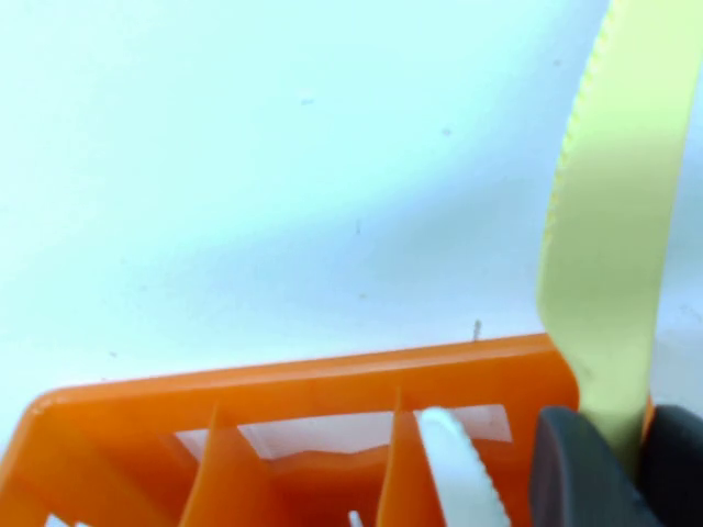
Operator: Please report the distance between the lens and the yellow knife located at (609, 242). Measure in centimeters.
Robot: The yellow knife located at (609, 242) sits about 11.2 cm away.
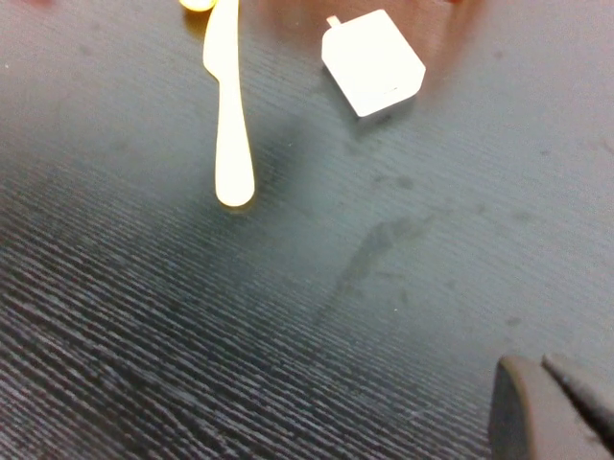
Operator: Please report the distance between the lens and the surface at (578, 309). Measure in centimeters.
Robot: The surface at (578, 309) sits about 33.1 cm away.
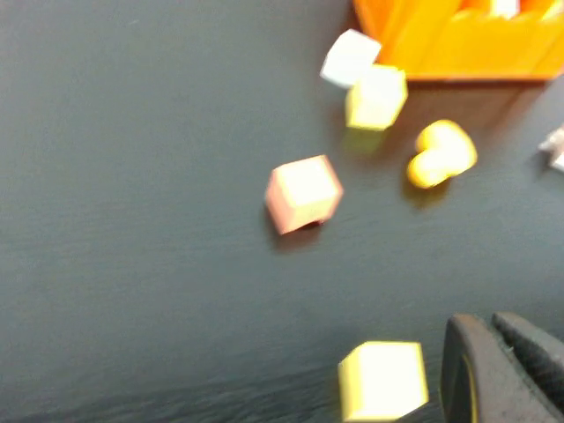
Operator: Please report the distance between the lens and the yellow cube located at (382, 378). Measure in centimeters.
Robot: The yellow cube located at (382, 378) sits about 32.9 cm away.
